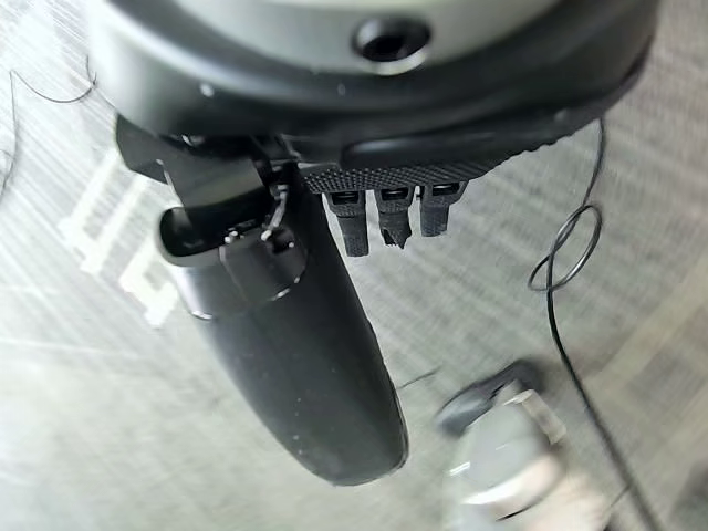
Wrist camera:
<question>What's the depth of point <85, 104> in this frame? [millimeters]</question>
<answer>Roughly 889 mm.</answer>
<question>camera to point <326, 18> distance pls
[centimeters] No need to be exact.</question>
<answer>Roughly 4 cm.</answer>
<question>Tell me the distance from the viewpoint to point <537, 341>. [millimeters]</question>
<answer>Roughly 568 mm.</answer>
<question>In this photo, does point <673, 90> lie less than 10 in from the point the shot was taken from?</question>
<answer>Nope.</answer>
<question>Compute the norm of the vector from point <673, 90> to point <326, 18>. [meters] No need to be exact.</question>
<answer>Roughly 0.80 m.</answer>
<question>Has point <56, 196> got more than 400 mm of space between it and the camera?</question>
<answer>Yep.</answer>
